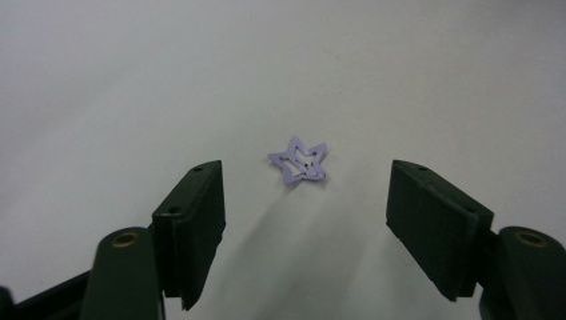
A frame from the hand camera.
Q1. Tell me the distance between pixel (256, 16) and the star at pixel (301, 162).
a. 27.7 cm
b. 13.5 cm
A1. b

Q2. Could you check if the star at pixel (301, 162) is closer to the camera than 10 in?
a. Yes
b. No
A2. a

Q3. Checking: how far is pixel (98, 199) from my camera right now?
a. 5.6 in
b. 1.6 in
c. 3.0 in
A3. a

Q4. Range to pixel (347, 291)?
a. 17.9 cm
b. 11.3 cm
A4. b

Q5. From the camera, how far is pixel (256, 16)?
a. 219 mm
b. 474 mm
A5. a

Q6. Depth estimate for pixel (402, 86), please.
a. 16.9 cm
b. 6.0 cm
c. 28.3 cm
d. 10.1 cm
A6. a

